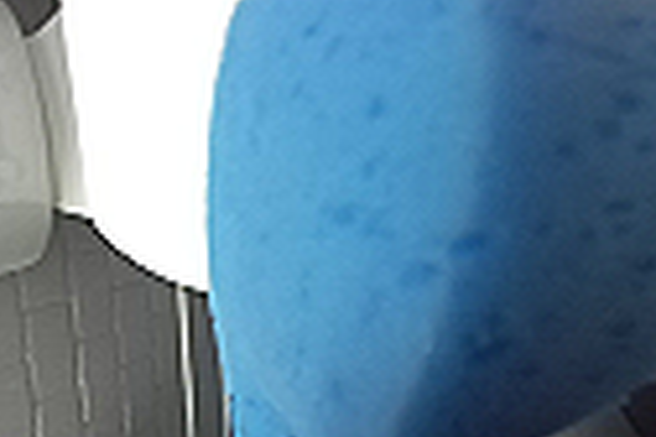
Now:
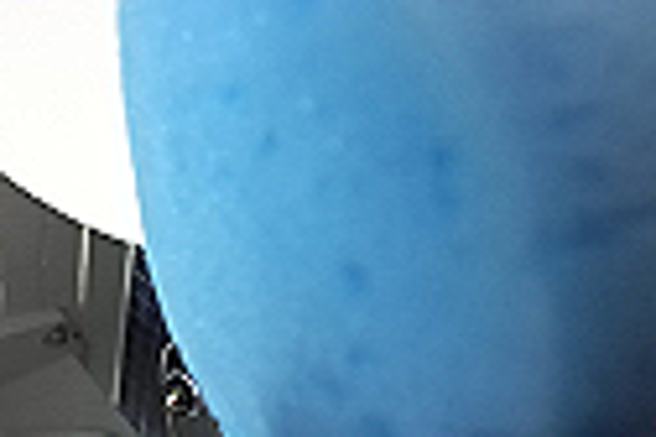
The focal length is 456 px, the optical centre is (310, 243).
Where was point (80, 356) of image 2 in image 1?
out of view
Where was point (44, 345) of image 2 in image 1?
out of view
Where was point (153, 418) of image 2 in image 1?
out of view
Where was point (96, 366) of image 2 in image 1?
out of view
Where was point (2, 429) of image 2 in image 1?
out of view
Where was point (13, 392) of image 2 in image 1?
out of view
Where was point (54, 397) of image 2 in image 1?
out of view
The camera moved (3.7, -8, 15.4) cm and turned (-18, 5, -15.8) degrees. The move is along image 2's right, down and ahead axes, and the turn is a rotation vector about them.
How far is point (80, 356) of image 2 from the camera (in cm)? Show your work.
Same point in image 1: out of view, so can't triangulate
Depth by eye ≈ 100.1 cm
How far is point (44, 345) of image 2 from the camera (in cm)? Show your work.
Same point in image 1: out of view, so can't triangulate
Depth by eye ≈ 90.5 cm
